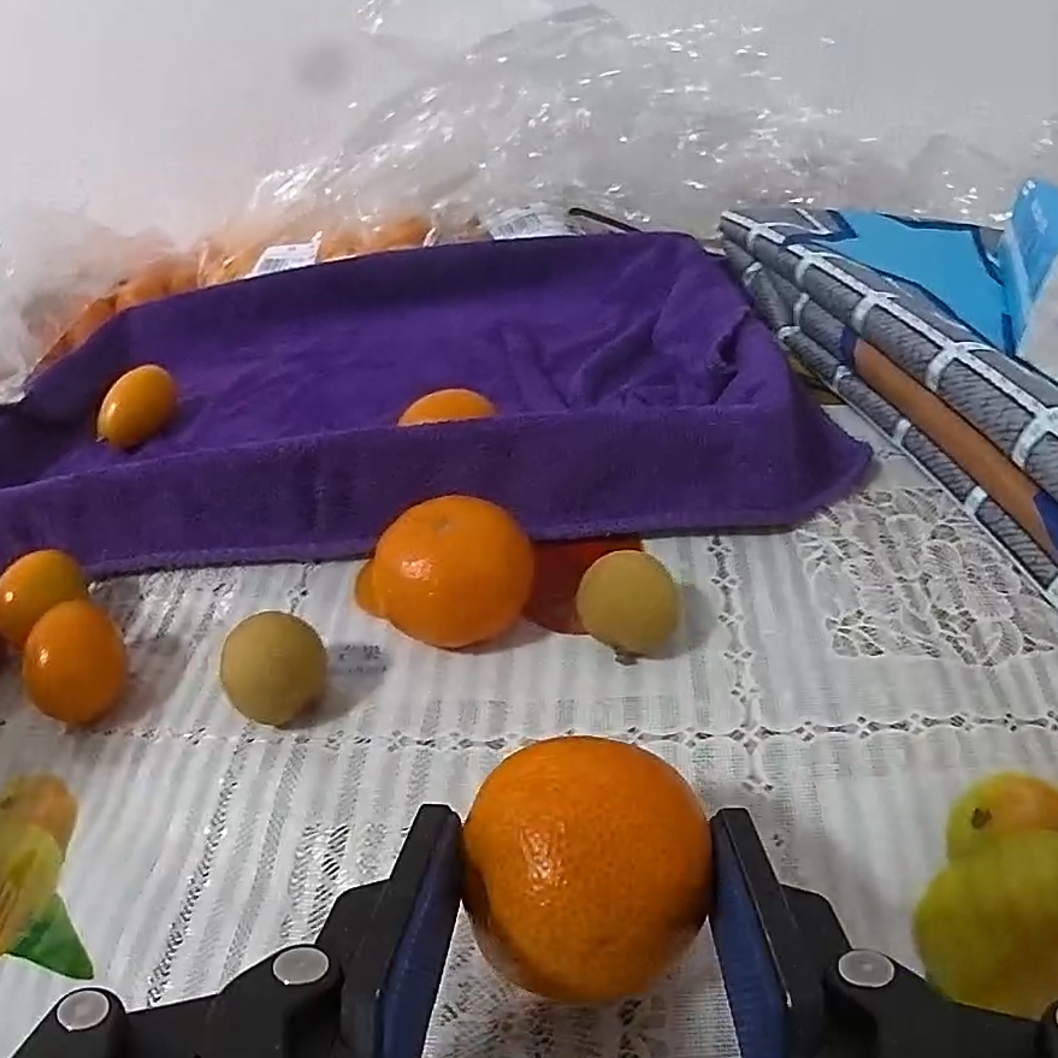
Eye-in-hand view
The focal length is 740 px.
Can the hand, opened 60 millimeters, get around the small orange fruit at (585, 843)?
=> Yes.
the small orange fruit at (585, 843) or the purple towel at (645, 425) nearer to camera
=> The small orange fruit is nearer the lens.
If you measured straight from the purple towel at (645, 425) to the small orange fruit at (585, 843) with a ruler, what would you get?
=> Approximately 130 millimeters.
